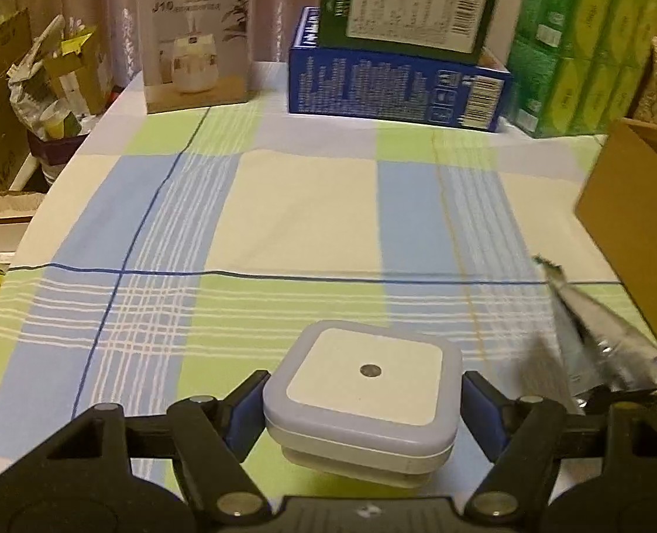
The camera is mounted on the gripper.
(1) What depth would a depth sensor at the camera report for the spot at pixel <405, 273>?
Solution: 352 millimetres.
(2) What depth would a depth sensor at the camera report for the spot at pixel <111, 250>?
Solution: 345 millimetres.
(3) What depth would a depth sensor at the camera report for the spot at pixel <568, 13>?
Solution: 415 millimetres.
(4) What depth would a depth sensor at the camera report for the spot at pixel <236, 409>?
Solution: 112 millimetres.
